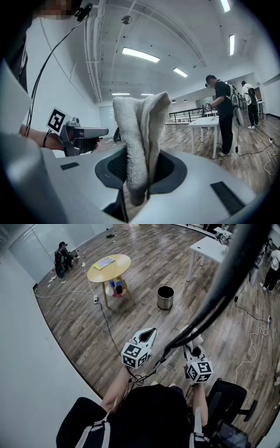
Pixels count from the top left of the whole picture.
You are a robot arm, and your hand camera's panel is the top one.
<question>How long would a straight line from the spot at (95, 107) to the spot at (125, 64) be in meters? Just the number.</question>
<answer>3.50</answer>
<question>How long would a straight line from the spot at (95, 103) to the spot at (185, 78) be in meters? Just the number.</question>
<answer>6.83</answer>
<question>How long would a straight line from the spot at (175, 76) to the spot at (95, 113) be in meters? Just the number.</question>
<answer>6.24</answer>
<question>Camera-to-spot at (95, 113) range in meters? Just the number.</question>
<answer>3.93</answer>
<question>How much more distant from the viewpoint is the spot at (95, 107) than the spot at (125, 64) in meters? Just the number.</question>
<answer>1.41</answer>
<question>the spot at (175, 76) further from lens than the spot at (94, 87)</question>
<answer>Yes</answer>
